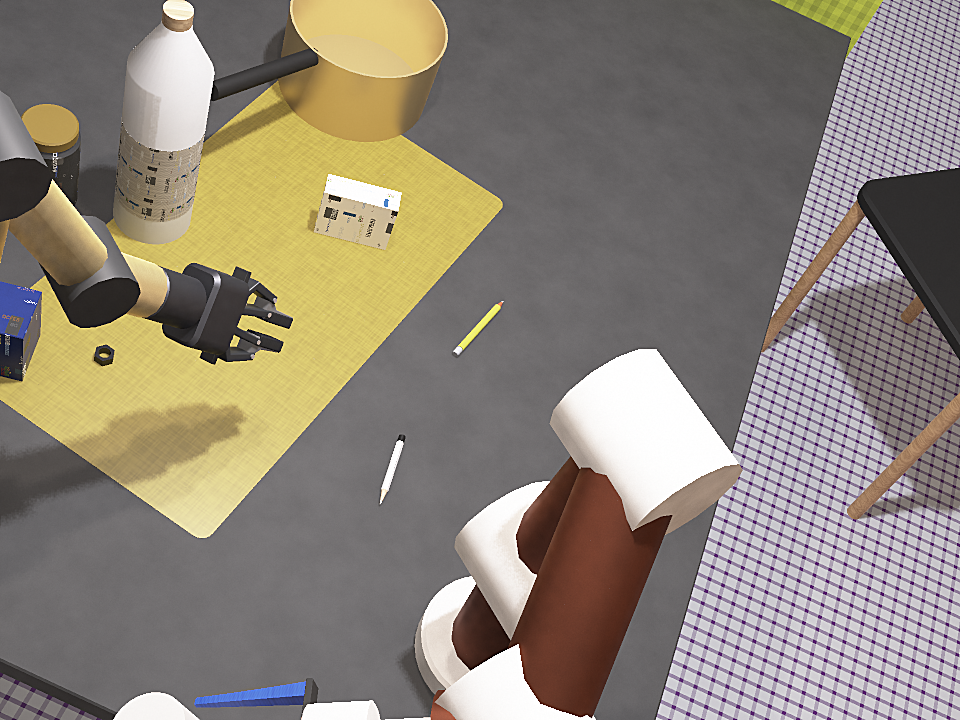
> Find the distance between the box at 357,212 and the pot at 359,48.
roughly 0.34 m
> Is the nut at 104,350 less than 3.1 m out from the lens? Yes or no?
yes
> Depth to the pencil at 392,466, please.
roughly 1.50 m
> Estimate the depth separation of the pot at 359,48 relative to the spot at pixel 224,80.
roughly 0.30 m
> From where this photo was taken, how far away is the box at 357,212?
roughly 1.63 m
